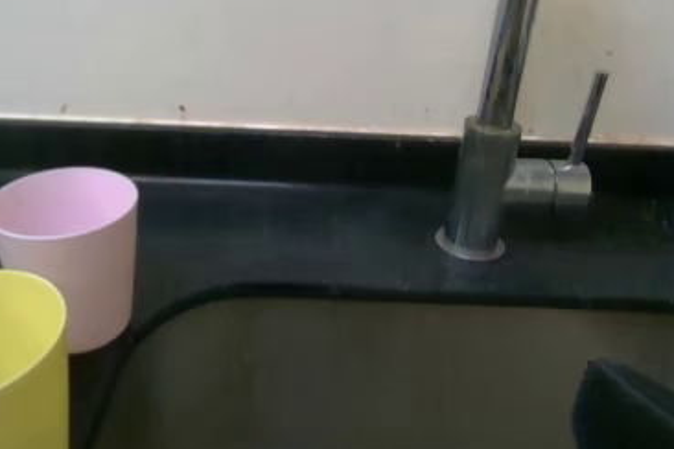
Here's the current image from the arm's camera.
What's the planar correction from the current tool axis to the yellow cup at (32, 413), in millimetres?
95mm left / 104mm down
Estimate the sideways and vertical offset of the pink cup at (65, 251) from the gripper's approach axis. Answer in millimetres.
110mm left / 94mm down
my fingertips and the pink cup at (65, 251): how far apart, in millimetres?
217mm
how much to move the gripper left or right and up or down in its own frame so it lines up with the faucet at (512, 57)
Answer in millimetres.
131mm right / 37mm down
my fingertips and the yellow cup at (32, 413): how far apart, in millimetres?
160mm
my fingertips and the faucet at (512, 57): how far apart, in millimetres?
318mm
